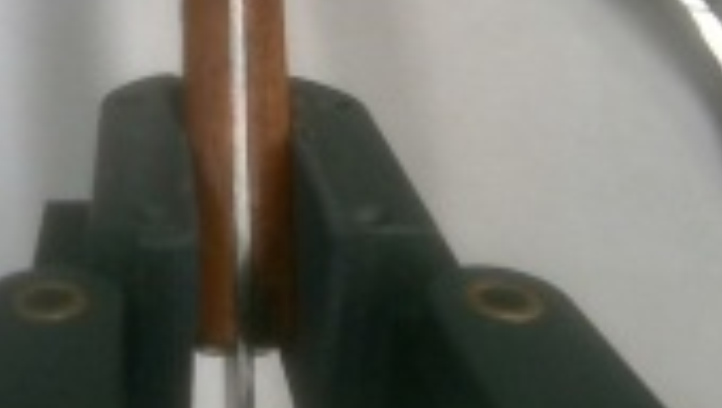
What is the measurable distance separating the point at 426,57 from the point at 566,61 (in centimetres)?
2.5

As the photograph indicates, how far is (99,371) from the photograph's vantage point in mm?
60

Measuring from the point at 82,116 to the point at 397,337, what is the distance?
0.298 feet

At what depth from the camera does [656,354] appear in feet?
0.549

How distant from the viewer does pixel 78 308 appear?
0.217ft

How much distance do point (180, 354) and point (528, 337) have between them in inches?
1.02

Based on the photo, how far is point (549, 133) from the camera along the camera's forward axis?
6.75 inches

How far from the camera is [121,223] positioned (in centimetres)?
7.3

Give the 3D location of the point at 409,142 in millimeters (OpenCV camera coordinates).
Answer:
(8, -11, 164)

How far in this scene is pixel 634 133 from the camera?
17.6 centimetres

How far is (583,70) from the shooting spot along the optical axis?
0.176 m

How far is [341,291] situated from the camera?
76 millimetres

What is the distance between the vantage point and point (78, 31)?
153mm

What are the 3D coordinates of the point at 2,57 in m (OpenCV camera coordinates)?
(-0.061, -0.024, 0.148)

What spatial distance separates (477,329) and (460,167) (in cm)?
9.7

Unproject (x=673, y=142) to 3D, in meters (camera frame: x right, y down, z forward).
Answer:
(0.053, -0.012, 0.177)
